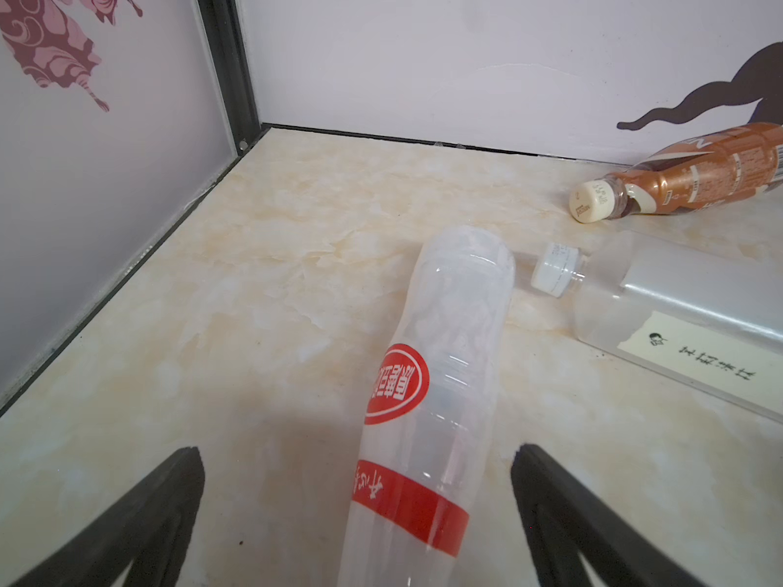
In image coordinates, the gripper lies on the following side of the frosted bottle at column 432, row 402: left.
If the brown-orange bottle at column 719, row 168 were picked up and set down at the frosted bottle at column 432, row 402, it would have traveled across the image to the left.
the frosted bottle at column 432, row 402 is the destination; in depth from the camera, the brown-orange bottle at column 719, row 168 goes closer
